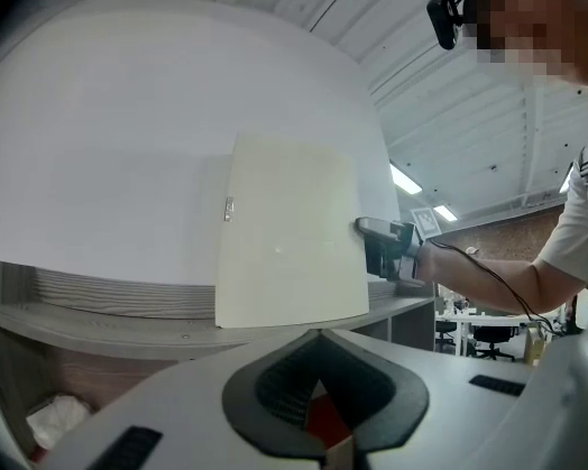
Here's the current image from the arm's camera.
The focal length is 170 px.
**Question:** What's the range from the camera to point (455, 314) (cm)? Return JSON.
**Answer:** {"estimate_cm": 148.7}

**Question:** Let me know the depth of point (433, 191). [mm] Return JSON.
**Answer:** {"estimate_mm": 2640}

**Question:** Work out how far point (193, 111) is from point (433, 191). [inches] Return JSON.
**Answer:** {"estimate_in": 150.0}

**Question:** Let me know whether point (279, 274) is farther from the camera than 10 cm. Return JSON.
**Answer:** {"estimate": true}

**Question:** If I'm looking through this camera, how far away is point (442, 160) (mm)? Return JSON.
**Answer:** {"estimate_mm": 1837}

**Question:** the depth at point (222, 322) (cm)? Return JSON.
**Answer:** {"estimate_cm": 20.8}

